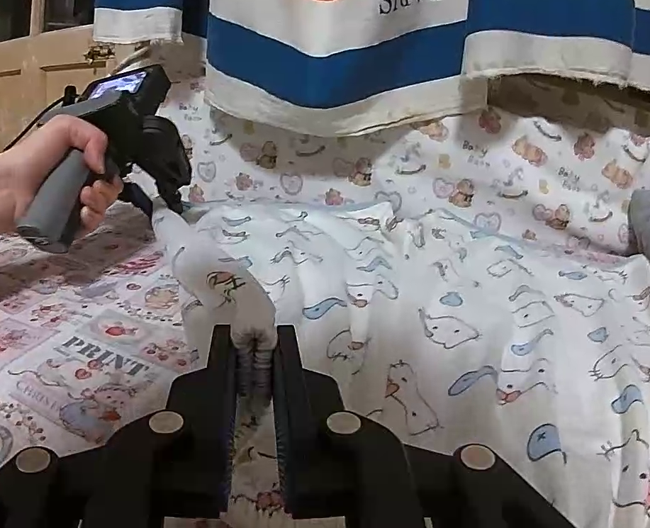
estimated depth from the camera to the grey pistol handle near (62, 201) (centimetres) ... 24
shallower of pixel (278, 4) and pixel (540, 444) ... pixel (540, 444)
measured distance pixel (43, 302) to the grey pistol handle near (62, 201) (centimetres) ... 7
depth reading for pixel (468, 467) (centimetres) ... 7
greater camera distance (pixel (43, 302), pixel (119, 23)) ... pixel (119, 23)
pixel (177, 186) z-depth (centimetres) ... 39
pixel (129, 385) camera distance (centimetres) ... 19
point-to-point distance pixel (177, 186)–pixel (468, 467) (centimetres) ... 37
